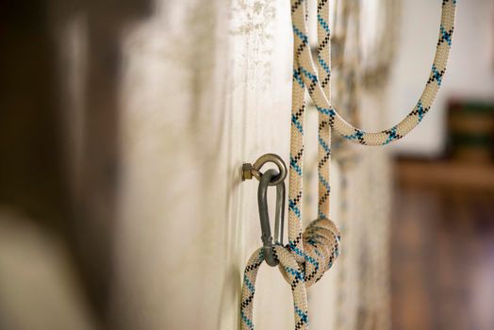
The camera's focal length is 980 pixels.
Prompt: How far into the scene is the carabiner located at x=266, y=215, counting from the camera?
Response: 79.0 centimeters from the camera.

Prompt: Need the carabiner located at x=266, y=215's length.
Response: Probably 7.8 centimeters.

